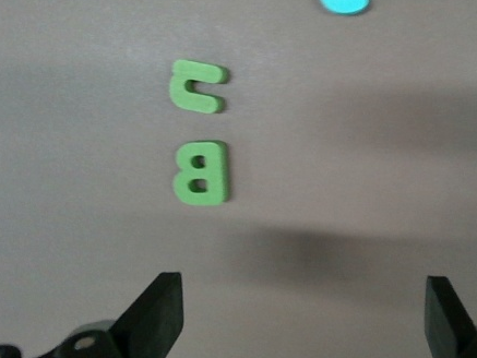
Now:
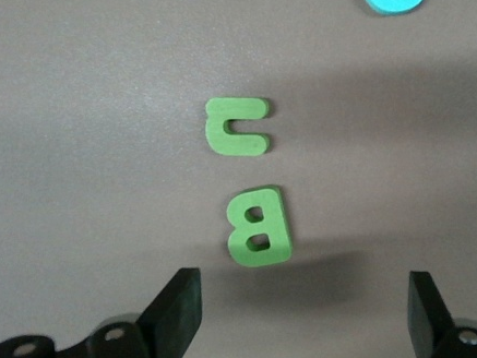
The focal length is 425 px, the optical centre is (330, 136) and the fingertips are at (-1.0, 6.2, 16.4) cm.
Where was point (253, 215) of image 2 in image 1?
[198, 162]
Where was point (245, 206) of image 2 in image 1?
[191, 153]
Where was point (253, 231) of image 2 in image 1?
[195, 176]
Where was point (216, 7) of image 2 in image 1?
out of view
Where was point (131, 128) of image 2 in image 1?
[112, 73]
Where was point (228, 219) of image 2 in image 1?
[176, 162]
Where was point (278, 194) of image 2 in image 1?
[221, 149]
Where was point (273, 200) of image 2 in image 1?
[215, 152]
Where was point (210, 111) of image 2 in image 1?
[175, 70]
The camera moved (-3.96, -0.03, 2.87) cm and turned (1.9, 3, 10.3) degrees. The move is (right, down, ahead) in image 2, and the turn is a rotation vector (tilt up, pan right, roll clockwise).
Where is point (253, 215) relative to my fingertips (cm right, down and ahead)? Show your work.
In image 1: (198, 162)
Lens distortion: small
With the camera's turn undone = (198, 162) rotated by (-1.9, -3, -10.3) degrees = (181, 202)
Disparity in x = 181 - 253 = -72 px
Pixels from centre = 181 - 330 = -149 px
Depth = (focal length · move right - pixels from centre · move ahead) / disparity = (425 · (-3.96) - (-149) · 2.87) / (-72) = (-1683 - (-427.63)) / (-72) = -1255.37 / (-72) = 17.4 cm
Right of the camera = (x - centre x) · depth / focal length = (253 - 330) · 17.4 / 425 = -3.2 cm
Down from the camera = (y - centre y) · depth / focal length = (215 - 136) · 17.4 / 425 = 3.2 cm
From the fingertips = (right, down, depth) - fingertips = (-3.2, 3.2, 17.4) - (-1.0, 6.2, 16.4) = (-2.2, -3.0, 1.0) cm
Between the fingers? no
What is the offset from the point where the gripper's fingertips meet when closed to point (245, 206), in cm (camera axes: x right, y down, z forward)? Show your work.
In image 1: (191, 153)
Lens distortion: small
With the camera's turn undone = (191, 153) rotated by (-1.9, -3, -10.3) degrees = (172, 195)
Disparity in x = 172 - 245 = -73 px
Pixels from centre = 172 - 330 = -158 px
Depth = (focal length · move right - pixels from centre · move ahead) / disparity = (425 · (-3.96) - (-158) · 2.87) / (-73) = (-1683 - (-453.46)) / (-73) = -1229.54 / (-73) = 16.8 cm
Right of the camera = (x - centre x) · depth / focal length = (245 - 330) · 16.8 / 425 = -3.4 cm
Down from the camera = (y - centre y) · depth / focal length = (206 - 136) · 16.8 / 425 = 2.8 cm
From the fingertips = (right, down, depth) - fingertips = (-3.4, 2.8, 16.8) - (-1.0, 6.2, 16.4) = (-2.4, -3.4, 0.4) cm
Between the fingers? no
